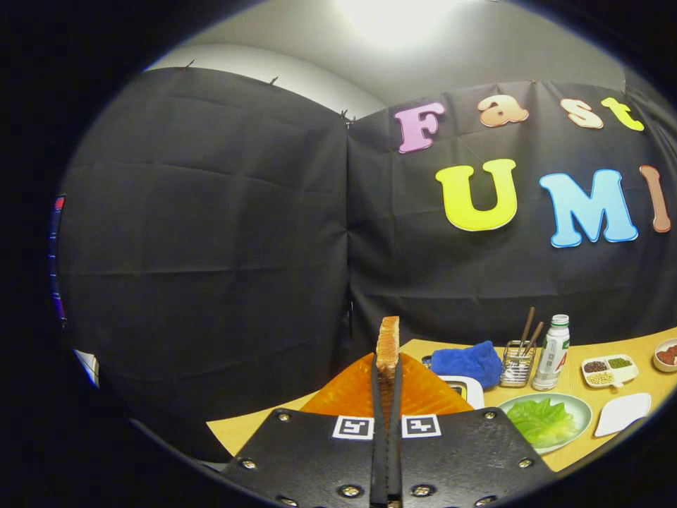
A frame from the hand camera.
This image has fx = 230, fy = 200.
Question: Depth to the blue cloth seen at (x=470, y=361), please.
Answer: 42.2 centimetres

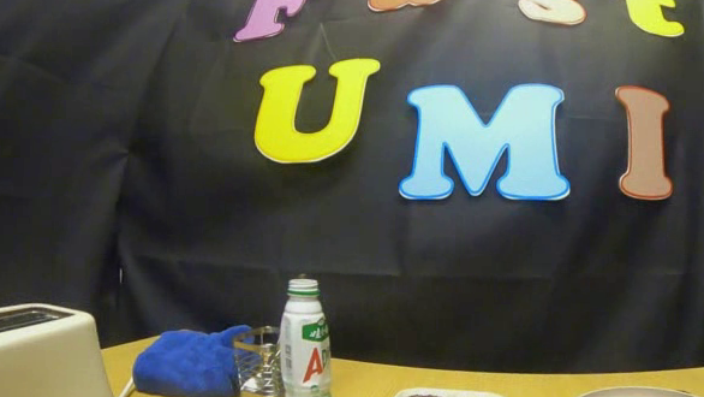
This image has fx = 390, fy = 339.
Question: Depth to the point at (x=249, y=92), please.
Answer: 103.4 centimetres

